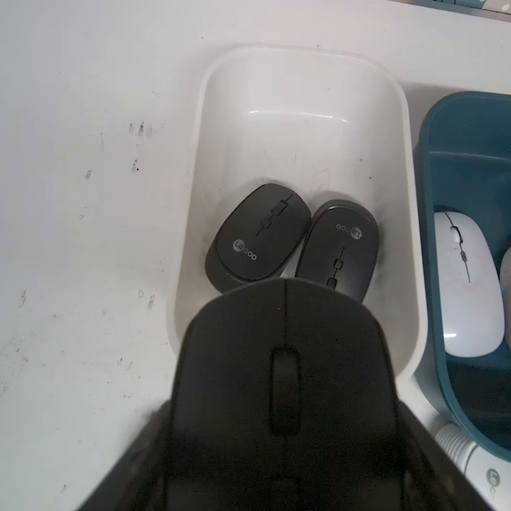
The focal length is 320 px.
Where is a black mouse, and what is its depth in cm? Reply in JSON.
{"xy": [263, 230], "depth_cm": 24.8}
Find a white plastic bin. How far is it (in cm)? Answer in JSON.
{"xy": [301, 120], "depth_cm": 31.2}
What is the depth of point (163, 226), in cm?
27.9
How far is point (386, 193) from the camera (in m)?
0.264
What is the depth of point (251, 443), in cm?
7.2
